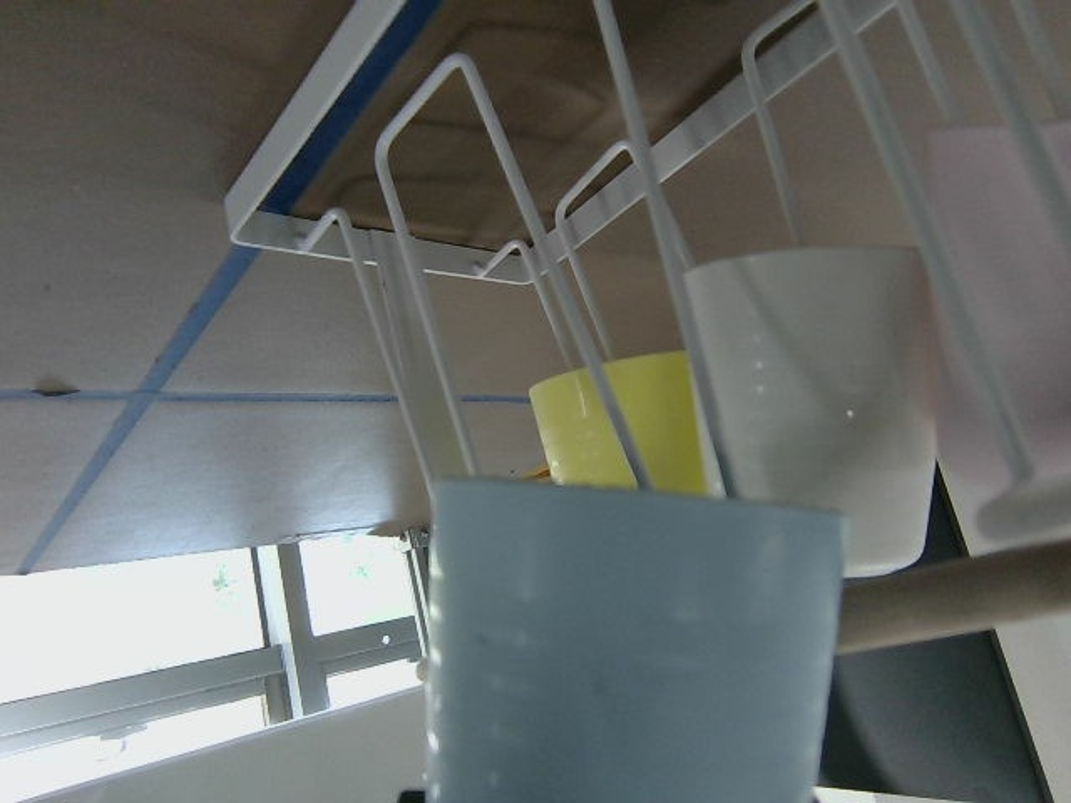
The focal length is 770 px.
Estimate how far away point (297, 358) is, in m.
0.383
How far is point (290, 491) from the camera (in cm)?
61.5
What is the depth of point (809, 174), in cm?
33.4
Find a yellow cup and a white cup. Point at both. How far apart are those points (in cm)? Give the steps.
Yellow cup: pixel (653, 383), depth: about 24.0 cm
White cup: pixel (633, 643), depth: about 8.8 cm
Gap in the image plane: about 4.1 cm
Depth gap = 24.0 - 8.8 = 15.2 cm
Straight-line distance = sqrt(gap in the image plane^2 + depth gap^2) = sqrt(4.1^2 + 15.2^2) = 15.7 cm
